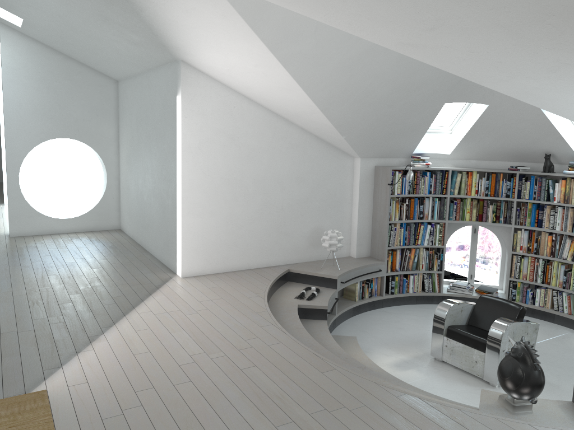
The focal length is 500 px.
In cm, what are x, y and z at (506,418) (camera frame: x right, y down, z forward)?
(143, 142, 323)

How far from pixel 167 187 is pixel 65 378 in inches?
126

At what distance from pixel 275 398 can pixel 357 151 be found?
4.17 meters

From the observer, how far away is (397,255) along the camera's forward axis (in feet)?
24.0

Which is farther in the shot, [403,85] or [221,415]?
[403,85]

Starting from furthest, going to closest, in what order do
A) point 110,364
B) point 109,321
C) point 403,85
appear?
point 403,85 > point 109,321 > point 110,364

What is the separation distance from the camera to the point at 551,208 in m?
6.87

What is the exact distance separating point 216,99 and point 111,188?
145 inches

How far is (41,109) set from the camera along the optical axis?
808 cm

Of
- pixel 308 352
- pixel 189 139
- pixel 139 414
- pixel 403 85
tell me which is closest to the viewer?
pixel 139 414

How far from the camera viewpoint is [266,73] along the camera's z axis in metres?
5.04

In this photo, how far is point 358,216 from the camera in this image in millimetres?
7249

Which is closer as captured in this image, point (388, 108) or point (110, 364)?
point (110, 364)

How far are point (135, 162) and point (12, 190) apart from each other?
2112mm

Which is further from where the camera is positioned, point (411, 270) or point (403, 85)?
point (411, 270)

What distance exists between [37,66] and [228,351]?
623 centimetres

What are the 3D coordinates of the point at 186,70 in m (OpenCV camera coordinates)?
(-1.17, -1.52, 5.82)

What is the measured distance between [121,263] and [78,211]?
15.4 ft

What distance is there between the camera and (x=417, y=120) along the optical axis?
6453 millimetres

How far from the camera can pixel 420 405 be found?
337 centimetres

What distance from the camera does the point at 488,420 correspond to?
3209mm

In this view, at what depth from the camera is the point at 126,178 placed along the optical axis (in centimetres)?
837

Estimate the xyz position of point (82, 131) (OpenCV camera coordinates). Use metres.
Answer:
(-3.47, -1.16, 8.44)
